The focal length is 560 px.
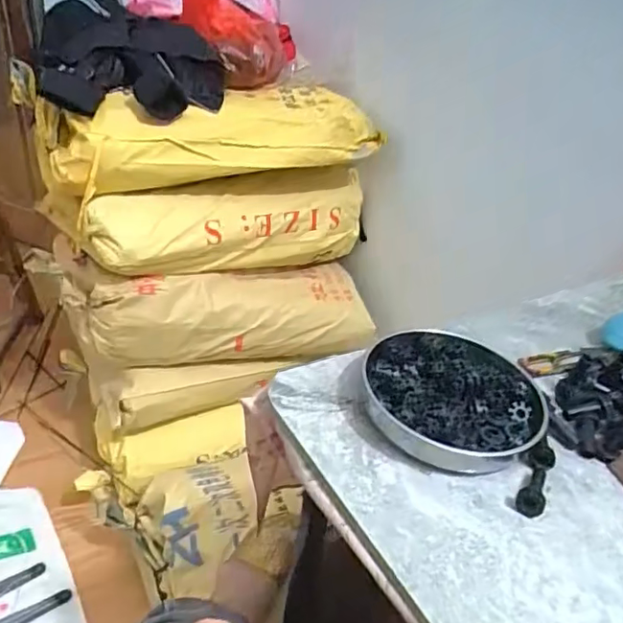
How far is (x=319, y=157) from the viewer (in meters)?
1.13

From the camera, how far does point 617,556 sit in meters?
0.36

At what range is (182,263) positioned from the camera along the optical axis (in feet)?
3.51

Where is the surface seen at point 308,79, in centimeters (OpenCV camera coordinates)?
(-0.8, -52.2, 125.9)

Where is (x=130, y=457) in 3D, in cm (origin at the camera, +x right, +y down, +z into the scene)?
(-38.2, 30.9, 118.5)

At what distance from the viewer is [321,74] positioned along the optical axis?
128.6cm

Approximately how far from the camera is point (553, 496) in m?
0.39

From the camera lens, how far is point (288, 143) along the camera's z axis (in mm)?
1086

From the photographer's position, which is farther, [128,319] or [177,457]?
[177,457]

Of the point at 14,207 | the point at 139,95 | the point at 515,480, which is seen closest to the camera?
the point at 515,480

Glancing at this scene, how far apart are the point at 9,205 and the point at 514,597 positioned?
2.51 metres

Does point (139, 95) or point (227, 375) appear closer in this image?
point (139, 95)

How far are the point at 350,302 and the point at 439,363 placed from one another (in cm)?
86.7

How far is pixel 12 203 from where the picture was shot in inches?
91.47

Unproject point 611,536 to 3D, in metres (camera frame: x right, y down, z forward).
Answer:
(0.197, 0.148, 0.369)

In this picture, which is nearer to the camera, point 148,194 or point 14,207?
point 148,194

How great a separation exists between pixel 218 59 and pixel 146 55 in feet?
0.45

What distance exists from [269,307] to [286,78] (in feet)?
1.60

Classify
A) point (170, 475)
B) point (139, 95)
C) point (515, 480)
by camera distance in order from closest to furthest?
point (515, 480), point (139, 95), point (170, 475)

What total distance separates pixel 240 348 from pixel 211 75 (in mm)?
553

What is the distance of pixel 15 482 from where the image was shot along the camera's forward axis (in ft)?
4.30

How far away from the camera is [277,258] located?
4.019ft
